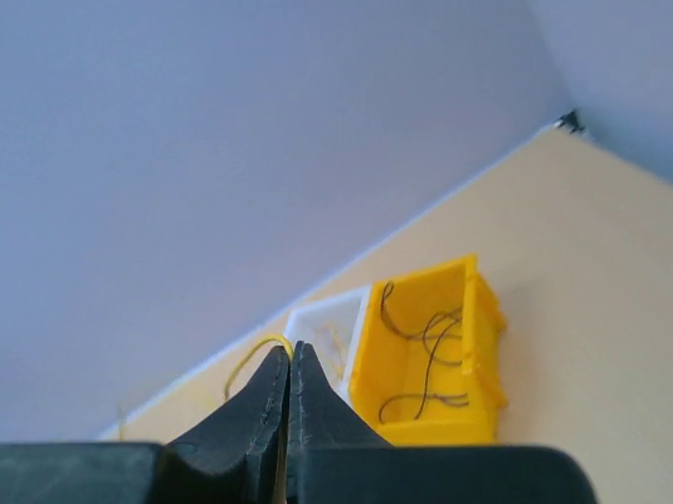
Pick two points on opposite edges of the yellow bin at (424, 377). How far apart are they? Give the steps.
Real size ≈ 12.8 cm
Opposite edges: (359, 350), (497, 350)
Apparent size = 497 - 359 = 138 px
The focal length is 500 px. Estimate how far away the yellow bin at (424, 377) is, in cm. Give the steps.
Distance = focal length · real size / apparent size = 500 · 12.8 / 138 = 46.4 cm
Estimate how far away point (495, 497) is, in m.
0.032
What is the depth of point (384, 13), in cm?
58.0
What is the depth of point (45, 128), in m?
0.604
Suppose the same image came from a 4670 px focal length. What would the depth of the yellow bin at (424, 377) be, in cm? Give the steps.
Distance = focal length · real size / apparent size = 4670 · 12.8 / 138 = 433.2 cm
